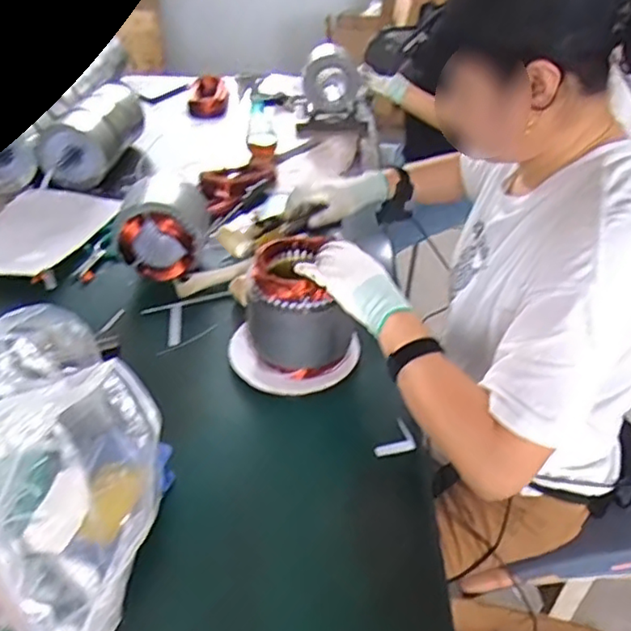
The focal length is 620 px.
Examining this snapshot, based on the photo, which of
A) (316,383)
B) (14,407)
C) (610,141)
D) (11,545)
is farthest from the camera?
(316,383)

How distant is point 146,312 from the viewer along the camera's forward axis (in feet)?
3.571

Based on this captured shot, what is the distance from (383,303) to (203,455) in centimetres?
31.1

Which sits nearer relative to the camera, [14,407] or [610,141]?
[14,407]

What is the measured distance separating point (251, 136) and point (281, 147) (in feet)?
0.562

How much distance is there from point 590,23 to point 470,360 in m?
0.426

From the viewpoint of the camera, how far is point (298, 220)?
48.63 inches

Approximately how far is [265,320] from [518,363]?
1.190ft

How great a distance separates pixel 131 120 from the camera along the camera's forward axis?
157.2 centimetres

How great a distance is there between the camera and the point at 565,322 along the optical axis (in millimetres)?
641

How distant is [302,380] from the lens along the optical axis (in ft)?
3.021

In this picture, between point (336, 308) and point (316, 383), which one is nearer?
point (336, 308)

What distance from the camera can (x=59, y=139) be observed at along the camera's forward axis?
1401 mm

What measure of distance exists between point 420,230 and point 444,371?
2.101ft

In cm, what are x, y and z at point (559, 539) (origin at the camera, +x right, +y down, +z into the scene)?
(39.0, 35.9, 98.5)

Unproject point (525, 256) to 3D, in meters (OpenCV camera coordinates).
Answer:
(0.250, -0.071, 0.734)

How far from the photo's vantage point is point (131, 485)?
0.607 meters

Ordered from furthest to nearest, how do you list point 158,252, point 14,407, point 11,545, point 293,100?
1. point 293,100
2. point 158,252
3. point 14,407
4. point 11,545

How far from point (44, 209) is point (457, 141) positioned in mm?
958

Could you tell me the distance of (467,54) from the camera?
0.687m

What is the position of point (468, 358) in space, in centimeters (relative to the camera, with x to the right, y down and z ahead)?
(21.1, 5.9, 84.6)

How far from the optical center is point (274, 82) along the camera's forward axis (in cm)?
203.9

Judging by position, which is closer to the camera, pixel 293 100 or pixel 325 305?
pixel 325 305
